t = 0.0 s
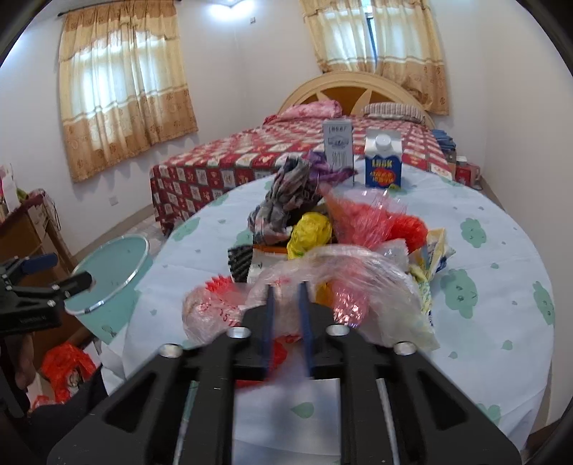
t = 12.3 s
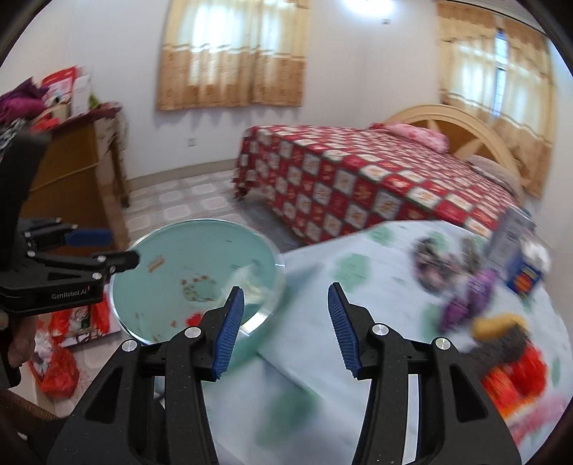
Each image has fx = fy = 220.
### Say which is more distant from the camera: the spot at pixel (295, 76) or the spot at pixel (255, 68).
The spot at pixel (295, 76) is the more distant one.

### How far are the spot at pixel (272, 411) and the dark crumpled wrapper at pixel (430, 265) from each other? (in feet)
Looks like 0.9 feet.

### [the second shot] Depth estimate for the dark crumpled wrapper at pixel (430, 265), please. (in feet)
Approximately 0.8 feet.

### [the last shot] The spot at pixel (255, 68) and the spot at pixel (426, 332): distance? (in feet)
My estimate is 7.6 feet.

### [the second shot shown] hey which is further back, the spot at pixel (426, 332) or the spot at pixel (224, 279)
My answer is the spot at pixel (224, 279).

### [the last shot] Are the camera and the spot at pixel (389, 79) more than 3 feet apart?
yes

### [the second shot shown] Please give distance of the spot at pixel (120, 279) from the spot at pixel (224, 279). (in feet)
Somewhere around 0.7 feet.

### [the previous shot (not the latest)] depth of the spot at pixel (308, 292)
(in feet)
That's 0.4 feet.

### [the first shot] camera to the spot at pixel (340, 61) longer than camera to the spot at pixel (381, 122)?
yes

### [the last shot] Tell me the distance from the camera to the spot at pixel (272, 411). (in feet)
It's roughly 0.4 feet from the lens.

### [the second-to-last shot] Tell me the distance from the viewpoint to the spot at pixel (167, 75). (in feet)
The depth is 5.7 feet.

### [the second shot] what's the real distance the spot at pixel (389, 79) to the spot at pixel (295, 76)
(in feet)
It's about 4.2 feet.

